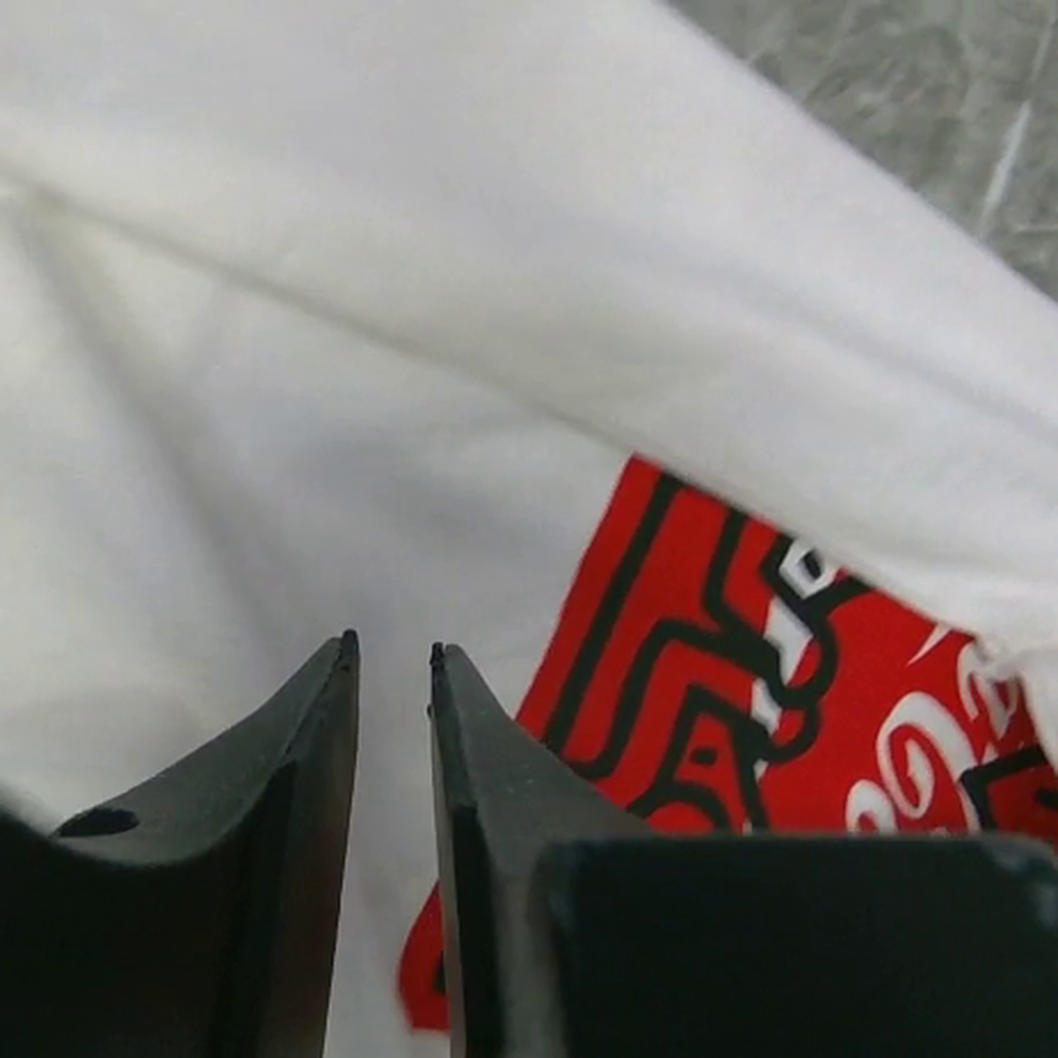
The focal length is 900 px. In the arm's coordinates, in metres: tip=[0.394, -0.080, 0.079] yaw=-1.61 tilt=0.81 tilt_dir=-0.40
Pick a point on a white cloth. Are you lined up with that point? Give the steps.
White cloth: pixel (161, 343)
Going straight down, the gripper lands at: (308, 592)
Gap right in the image: about -0.032 m
Gap up in the image: about 0.056 m
Image right, in the arm's axes = (cos(yaw), sin(yaw)) = (cos(-1.61), sin(-1.61)) = (-0.039, -0.999)
Image up, in the arm's axes = (-sin(yaw), cos(yaw)) = (0.999, -0.039)
Move = gap right * image right + gap up * image up = -0.032 * (-0.039, -0.999) + 0.056 * (0.999, -0.039) = (0.057, 0.030) m
Target = tip + move = (0.394, -0.080) + (0.057, 0.030) = (0.451, -0.050) m
Length of the move = sqrt(0.057^2 + 0.030^2) = 0.064 m
Lined up (within 0.02 m)? 0.064 >= 0.02, so no
